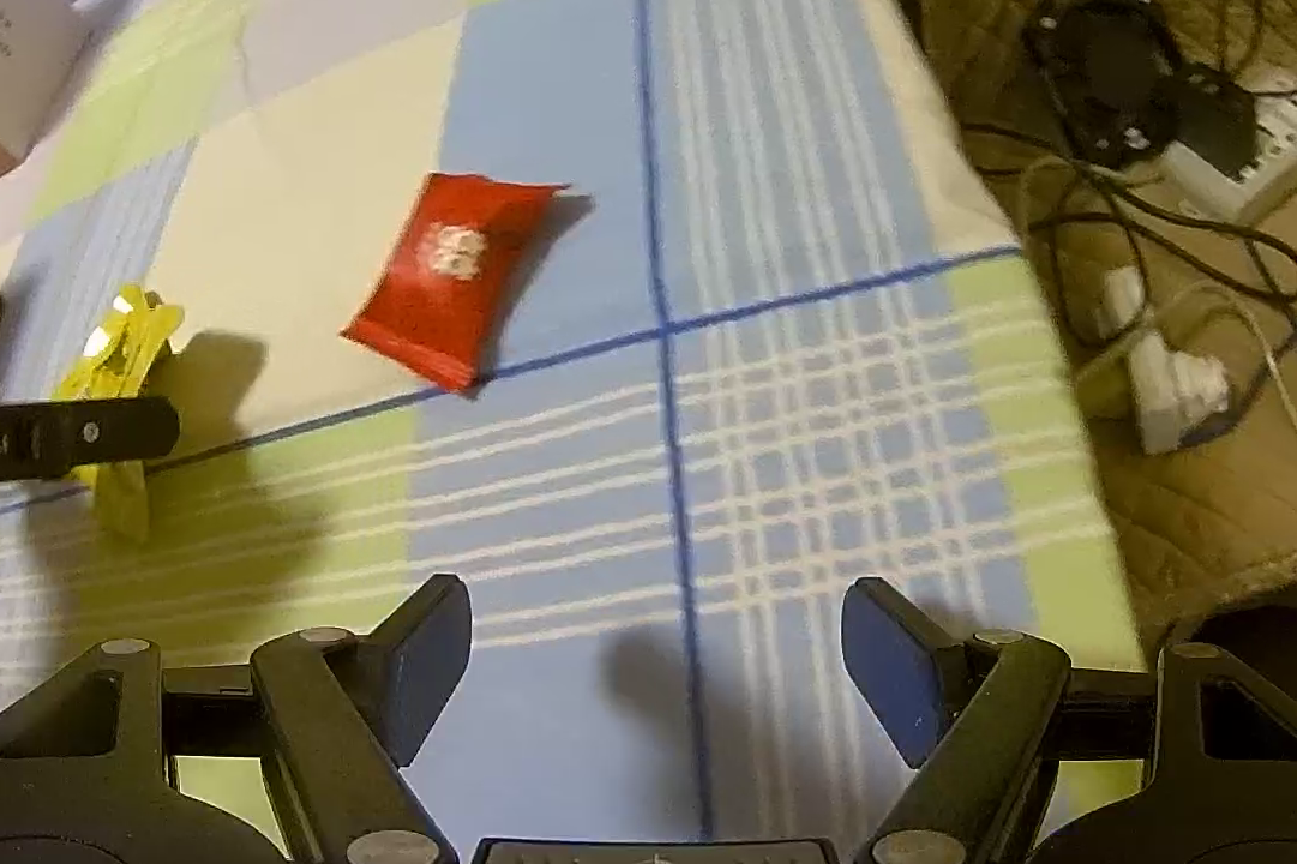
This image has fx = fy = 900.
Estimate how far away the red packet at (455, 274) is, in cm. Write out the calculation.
Real span ≈ 6.0 cm
Edges: (406, 368), (504, 181)
Apparent span = √((504 − 406)² + (368 − 181)²) = 211 px
Distance from the camera = focal length × real span ÷ apparent span = 900 × 6.0 ÷ 211 = 25.6 cm
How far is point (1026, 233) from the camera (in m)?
0.55
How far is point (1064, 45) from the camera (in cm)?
55.7
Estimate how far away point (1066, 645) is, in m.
0.16
